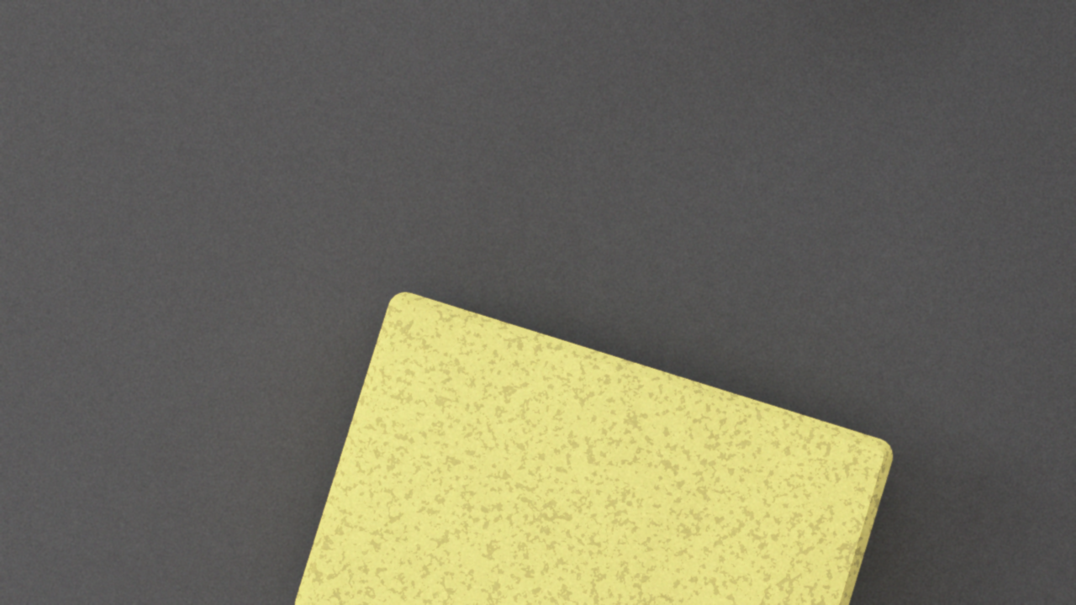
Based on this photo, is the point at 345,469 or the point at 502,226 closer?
the point at 345,469

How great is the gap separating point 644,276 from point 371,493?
71 mm

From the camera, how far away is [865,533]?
1.350 ft

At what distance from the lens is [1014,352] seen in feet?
1.439

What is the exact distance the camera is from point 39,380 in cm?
43.7

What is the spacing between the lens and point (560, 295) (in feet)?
1.439

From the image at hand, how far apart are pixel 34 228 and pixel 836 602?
0.171 meters

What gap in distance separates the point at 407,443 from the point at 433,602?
3.0 cm

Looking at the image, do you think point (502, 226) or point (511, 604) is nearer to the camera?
point (511, 604)

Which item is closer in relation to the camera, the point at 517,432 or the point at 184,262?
the point at 517,432

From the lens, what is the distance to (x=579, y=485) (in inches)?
16.16

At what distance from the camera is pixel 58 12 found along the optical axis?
44.1cm

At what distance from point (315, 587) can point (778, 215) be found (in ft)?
0.381

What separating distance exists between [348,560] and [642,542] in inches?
2.13

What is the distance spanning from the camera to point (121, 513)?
43.6 centimetres

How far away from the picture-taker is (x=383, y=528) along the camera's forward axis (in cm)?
41.0

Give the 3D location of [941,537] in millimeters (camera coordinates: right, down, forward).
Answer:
(79, 46, 437)

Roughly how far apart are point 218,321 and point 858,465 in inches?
5.02

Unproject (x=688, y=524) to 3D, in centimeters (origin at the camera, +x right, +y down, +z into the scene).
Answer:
(2.8, 4.1, 41.0)

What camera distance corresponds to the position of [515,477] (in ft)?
1.347

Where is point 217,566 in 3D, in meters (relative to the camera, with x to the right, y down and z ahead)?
(-0.063, 0.052, 0.436)
